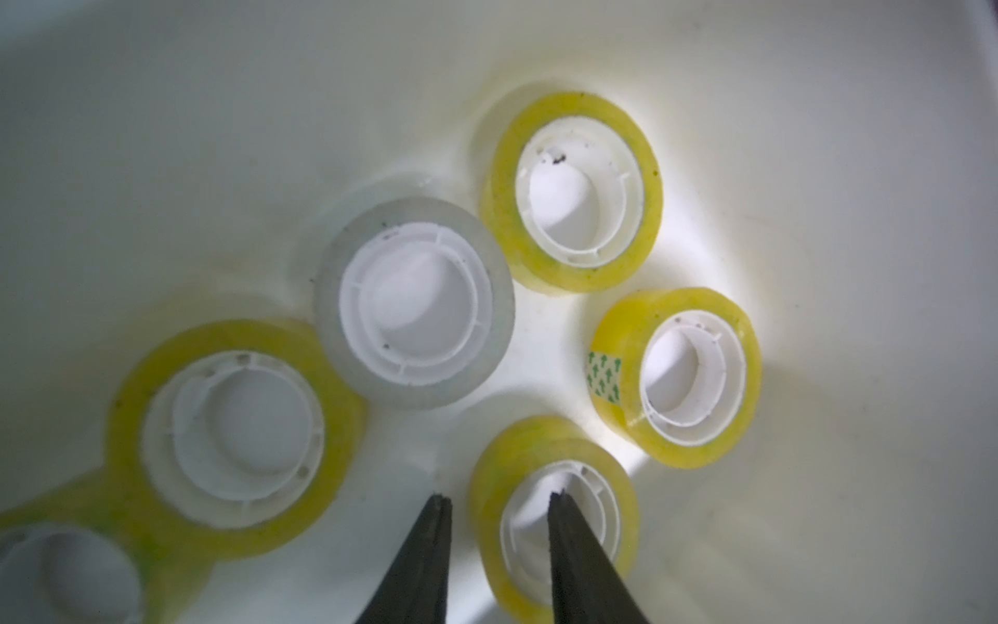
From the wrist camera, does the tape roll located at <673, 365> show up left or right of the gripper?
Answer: Confirmed: right.
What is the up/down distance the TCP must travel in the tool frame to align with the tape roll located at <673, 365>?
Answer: Target offset 20 mm up.
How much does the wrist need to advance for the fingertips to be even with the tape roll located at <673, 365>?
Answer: Looks like 34 mm.
